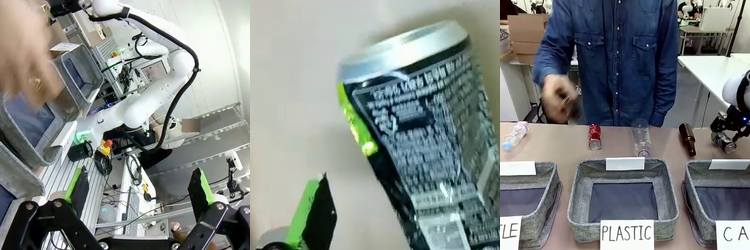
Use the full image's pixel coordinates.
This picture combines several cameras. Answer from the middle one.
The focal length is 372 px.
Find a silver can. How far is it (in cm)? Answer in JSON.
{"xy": [428, 158], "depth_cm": 12.5}
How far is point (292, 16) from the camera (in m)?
0.164
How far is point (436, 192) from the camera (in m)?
0.128
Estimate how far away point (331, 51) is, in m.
0.165
